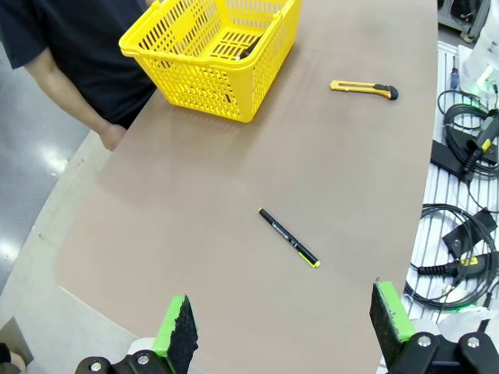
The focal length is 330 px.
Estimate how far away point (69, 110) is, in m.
0.725
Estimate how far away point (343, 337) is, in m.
0.446
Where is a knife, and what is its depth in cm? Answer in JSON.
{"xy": [363, 88], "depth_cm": 63.1}
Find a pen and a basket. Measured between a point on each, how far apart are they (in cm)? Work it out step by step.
Pen: pixel (289, 238), depth ≈ 51.3 cm
Basket: pixel (189, 90), depth ≈ 56.1 cm
Gap across the image ≈ 31.1 cm
Depth gap = 56.1 - 51.3 = 4.8 cm
Straight-line distance = sqrt(gap across the image^2 + depth gap^2) = sqrt(31.1^2 + 4.8^2) = 31.5 cm
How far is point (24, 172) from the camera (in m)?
1.785
